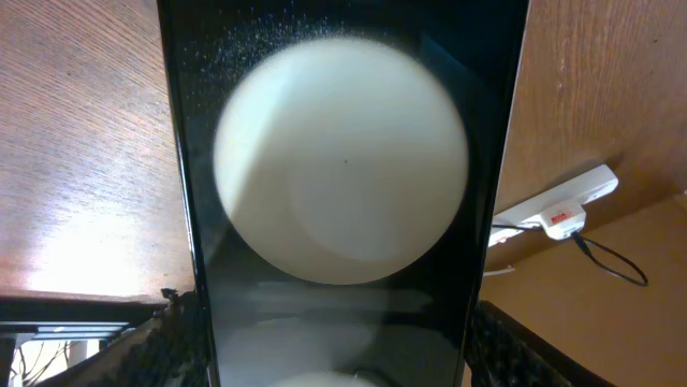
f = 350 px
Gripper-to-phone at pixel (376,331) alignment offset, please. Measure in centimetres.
0.9 centimetres right; 0.1 centimetres down
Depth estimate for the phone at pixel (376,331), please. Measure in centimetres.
9.2 centimetres
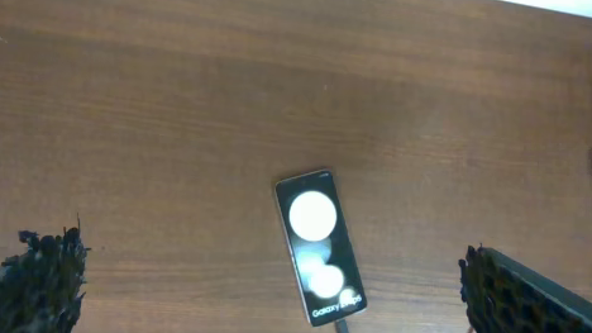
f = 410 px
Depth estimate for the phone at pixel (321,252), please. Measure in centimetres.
46.9 centimetres
